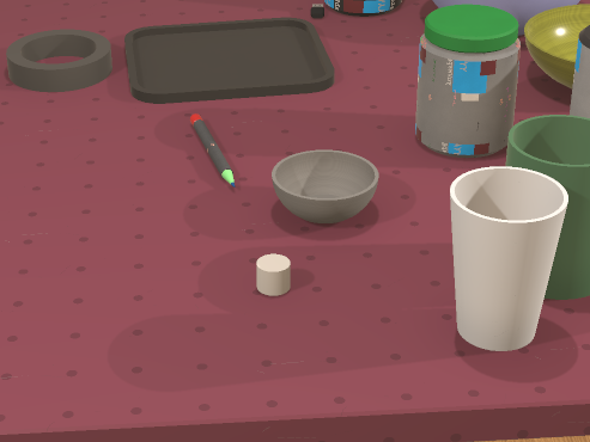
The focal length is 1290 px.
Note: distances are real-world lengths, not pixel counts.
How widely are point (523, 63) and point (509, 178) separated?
44.8 centimetres

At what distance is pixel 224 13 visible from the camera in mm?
1435

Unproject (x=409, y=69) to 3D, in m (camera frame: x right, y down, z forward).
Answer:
(0.115, -0.151, 1.299)

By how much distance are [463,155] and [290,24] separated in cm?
34.0

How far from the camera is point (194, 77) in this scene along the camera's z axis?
127.8 cm

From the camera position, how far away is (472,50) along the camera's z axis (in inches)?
42.57

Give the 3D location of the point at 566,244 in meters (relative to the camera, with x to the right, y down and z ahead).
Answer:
(0.191, 0.016, 0.920)

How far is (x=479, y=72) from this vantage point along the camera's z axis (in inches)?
42.81

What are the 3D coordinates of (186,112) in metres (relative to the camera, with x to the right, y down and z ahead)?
(-0.102, -0.102, 1.214)

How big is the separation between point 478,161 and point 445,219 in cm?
10.6

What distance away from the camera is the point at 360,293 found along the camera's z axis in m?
0.950

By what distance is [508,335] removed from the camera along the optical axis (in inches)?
34.67

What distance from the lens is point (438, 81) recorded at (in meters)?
1.103

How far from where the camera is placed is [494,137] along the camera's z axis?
1.125 meters

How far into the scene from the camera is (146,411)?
2.724ft
